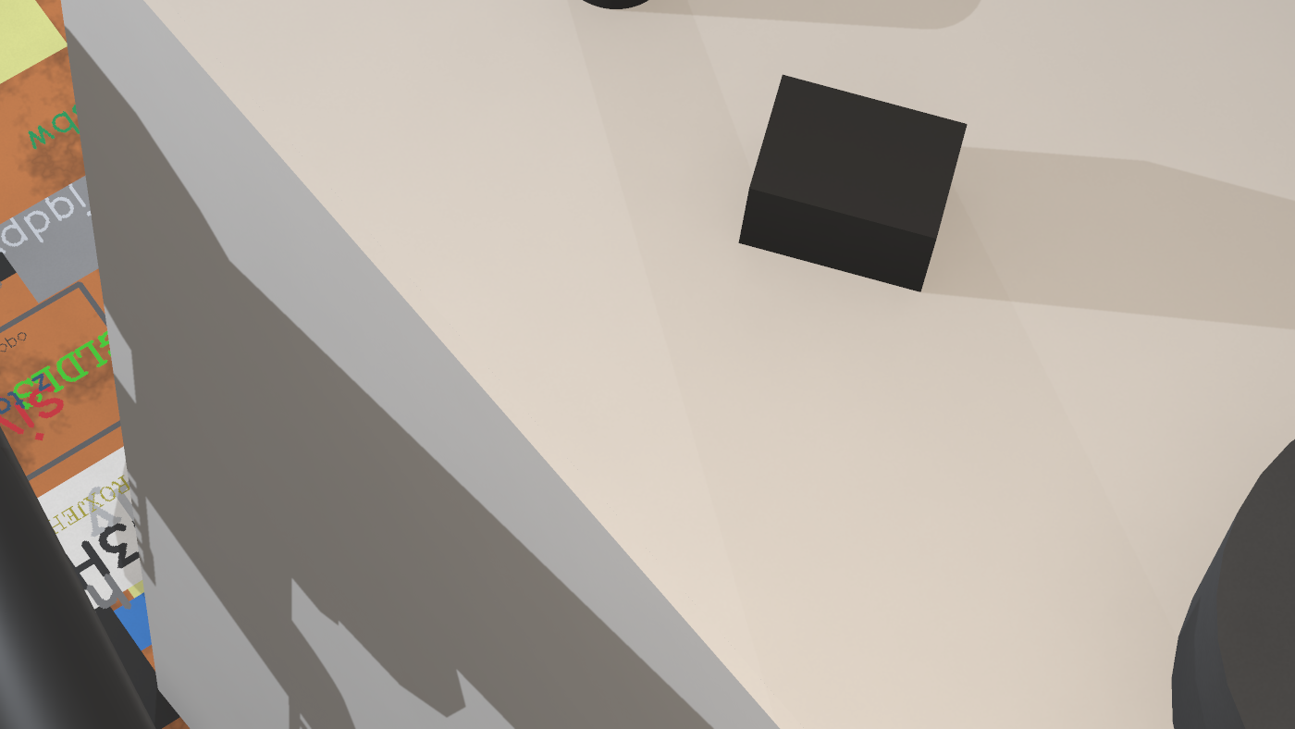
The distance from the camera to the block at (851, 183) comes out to 83 centimetres.
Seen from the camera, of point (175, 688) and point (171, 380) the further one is point (175, 688).
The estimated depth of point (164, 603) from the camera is 126 centimetres.
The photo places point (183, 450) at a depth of 111 centimetres.
